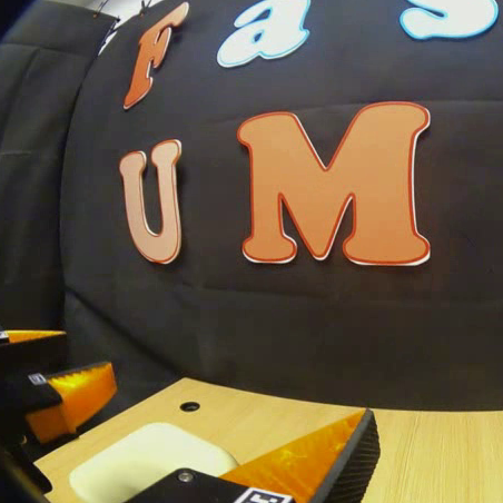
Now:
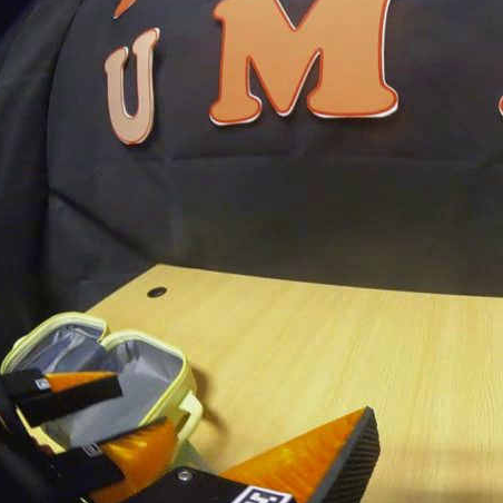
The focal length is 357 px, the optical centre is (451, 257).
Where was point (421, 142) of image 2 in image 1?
[451, 286]
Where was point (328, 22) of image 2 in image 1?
[358, 165]
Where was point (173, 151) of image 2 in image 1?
[203, 279]
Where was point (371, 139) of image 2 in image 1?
[405, 284]
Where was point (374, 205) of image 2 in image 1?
[409, 340]
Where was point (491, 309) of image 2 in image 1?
out of view
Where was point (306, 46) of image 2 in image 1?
[338, 189]
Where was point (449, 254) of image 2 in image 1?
[480, 379]
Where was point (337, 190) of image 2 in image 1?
[374, 327]
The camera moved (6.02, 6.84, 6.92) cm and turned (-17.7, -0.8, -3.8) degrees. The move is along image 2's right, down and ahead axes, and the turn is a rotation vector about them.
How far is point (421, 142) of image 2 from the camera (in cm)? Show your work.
In image 1: (451, 286)
Lens distortion: too large to triangulate
Depth by eye ~ 54.1 cm
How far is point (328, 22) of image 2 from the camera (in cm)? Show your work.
In image 1: (358, 165)
Lens distortion: too large to triangulate
Depth by eye ~ 42.0 cm
